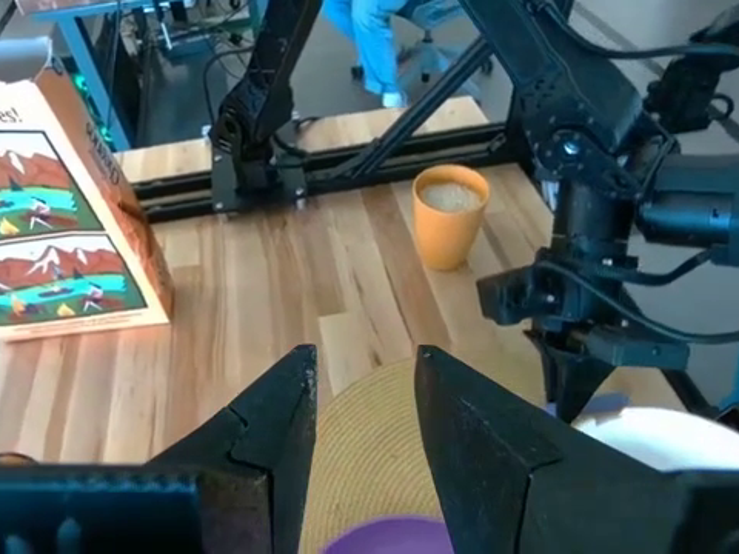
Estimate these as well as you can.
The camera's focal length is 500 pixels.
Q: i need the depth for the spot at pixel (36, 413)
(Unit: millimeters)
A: 475 mm
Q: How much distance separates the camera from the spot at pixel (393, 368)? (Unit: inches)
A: 19.8 in
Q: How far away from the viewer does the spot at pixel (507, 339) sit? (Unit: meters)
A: 0.529 m
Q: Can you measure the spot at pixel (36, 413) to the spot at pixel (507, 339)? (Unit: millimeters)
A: 488 mm
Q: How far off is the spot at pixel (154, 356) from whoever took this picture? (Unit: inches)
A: 20.5 in
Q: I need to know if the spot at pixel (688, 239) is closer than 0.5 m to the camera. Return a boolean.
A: true
